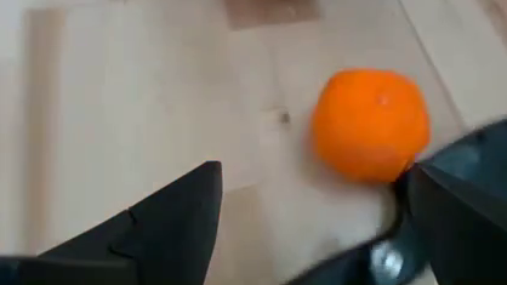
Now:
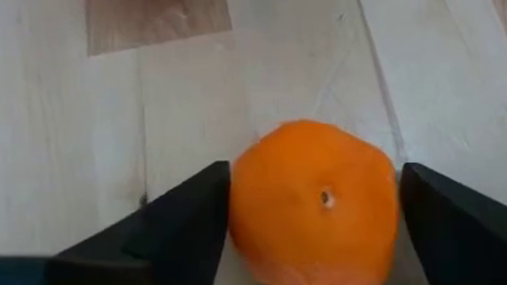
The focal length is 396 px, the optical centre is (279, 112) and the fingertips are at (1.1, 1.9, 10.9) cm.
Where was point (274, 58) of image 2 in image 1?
[355, 35]
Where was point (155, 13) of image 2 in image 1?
[273, 7]
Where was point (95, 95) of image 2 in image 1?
[240, 53]
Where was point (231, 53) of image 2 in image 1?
[326, 32]
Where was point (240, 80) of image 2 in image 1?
[335, 47]
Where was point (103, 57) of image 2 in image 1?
[242, 32]
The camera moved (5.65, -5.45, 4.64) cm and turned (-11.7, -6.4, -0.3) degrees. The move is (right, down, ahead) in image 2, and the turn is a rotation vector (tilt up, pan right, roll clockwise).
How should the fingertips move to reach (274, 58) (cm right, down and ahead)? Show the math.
Match in image 1: (355, 35)
Lens distortion: small
With the camera's turn undone = (355, 35) rotated by (11.7, 6.4, 0.3) degrees = (410, -57)
Shift in x = 410 − 274 = 136 px
Pixels from centre = 410 − 279 = 131 px
Depth = (focal length × move right − pixels from centre × move ahead) ÷ shift = (396 × 5.65 − 131 × 4.64) ÷ 136 = (2237.4 − 607.84) ÷ 136 = 1629.56 ÷ 136 = 12.0 cm
Right of the camera = (x − centre x) × depth ÷ focal length = (274 − 279) × 12.0 ÷ 396 = -0.2 cm
Down from the camera = (y − centre y) × depth ÷ focal length = (58 − 112) × 12.0 ÷ 396 = -1.6 cm
From the fingertips = (right, down, depth) − fingertips = (-0.2, -1.6, 12.0) − (1.1, 1.9, 10.9) = (-1.3, -3.5, 1.1) cm
Would closing now pinch that exact spot? no
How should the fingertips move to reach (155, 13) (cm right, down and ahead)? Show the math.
Match in image 1: (273, 7)
Lens distortion: small
With the camera's turn undone = (273, 7) rotated by (11.7, 6.4, 0.3) degrees = (320, -87)
Shift in x = 320 − 155 = 165 px
Pixels from centre = 320 − 279 = 41 px
Depth = (focal length × move right − pixels from centre × move ahead) ÷ shift = (396 × 5.65 − 41 × 4.64) ÷ 165 = (2237.4 − 190.24) ÷ 165 = 2047.16 ÷ 165 = 12.4 cm
Right of the camera = (x − centre x) × depth ÷ focal length = (155 − 279) × 12.4 ÷ 396 = -3.9 cm
Down from the camera = (y − centre y) × depth ÷ focal length = (13 − 112) × 12.4 ÷ 396 = -3.1 cm
From the fingertips = (right, down, depth) − fingertips = (-3.9, -3.1, 12.4) − (1.1, 1.9, 10.9) = (-5.0, -5.0, 1.5) cm
Would closing now pinch that exact spot? no
